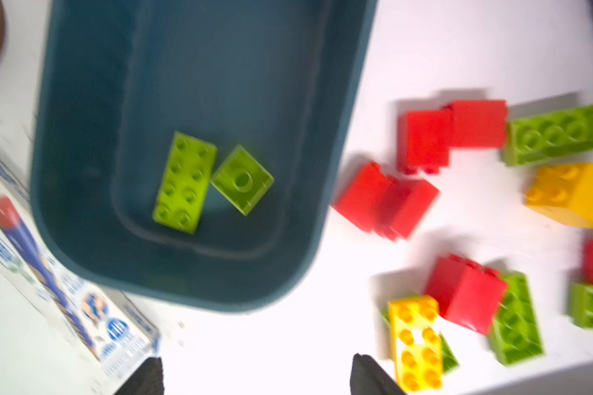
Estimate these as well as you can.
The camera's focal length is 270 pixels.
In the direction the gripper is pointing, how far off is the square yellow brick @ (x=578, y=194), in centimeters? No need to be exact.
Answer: 11cm
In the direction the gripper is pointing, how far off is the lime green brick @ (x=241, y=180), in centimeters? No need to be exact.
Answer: 12cm
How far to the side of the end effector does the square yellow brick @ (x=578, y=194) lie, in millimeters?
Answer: Right 216mm
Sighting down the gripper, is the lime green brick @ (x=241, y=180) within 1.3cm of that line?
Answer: No
